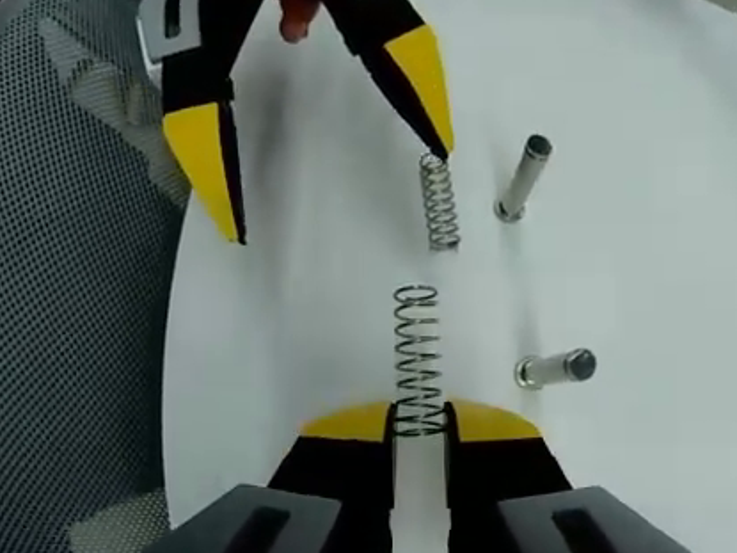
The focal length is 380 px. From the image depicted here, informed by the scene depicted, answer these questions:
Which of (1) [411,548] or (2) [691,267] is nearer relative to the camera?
(1) [411,548]

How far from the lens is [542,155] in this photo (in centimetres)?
13.5

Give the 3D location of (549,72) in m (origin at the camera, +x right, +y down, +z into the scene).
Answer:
(0.130, -0.147, 0.221)

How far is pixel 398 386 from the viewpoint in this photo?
169 mm

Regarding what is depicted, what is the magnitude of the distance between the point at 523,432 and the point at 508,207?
12.7cm

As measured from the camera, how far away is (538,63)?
0.736 ft

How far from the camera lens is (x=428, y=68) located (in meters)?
0.119

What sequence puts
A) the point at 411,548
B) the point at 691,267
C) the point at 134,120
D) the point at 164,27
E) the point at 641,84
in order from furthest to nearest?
the point at 641,84 > the point at 134,120 > the point at 691,267 > the point at 411,548 > the point at 164,27

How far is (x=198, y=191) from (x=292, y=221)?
8.8cm

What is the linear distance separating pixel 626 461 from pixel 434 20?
33.0 centimetres

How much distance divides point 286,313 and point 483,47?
0.756ft

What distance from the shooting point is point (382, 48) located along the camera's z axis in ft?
0.374

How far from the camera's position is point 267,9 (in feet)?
0.884

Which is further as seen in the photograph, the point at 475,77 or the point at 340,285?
the point at 475,77

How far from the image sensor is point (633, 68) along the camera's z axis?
220mm

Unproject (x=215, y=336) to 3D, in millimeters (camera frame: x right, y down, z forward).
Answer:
(-80, 33, 184)

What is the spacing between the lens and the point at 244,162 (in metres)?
0.216

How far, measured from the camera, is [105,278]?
0.593 ft

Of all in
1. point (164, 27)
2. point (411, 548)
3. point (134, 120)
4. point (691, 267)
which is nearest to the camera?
point (164, 27)

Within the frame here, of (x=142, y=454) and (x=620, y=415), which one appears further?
(x=142, y=454)

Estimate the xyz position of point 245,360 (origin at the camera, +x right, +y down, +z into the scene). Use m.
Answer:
(-0.062, 0.043, 0.180)

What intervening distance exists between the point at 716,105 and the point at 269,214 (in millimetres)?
388

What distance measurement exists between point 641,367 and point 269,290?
201 mm
